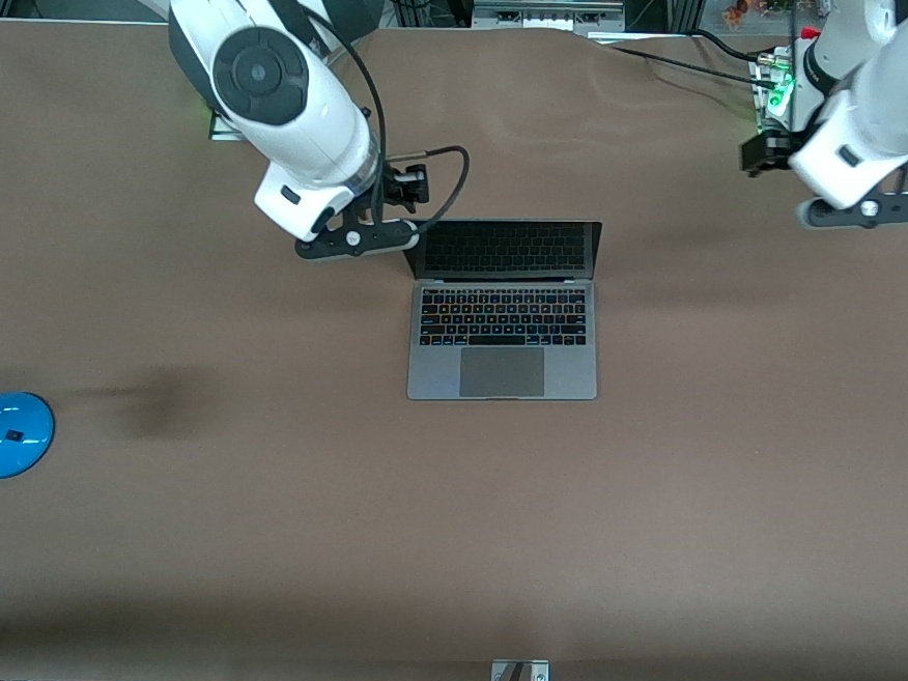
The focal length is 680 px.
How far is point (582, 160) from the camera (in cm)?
122.3
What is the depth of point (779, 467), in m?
1.06
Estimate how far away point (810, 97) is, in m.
1.19
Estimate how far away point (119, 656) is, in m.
0.96
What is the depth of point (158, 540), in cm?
102.1
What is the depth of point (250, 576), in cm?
100.1
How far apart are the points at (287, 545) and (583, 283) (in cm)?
62.8
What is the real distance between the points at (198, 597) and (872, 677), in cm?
98.1
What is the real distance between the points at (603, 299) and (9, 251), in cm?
103.9
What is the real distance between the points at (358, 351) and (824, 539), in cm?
78.9
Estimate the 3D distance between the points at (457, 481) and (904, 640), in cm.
69.3
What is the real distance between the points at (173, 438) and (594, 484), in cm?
66.7
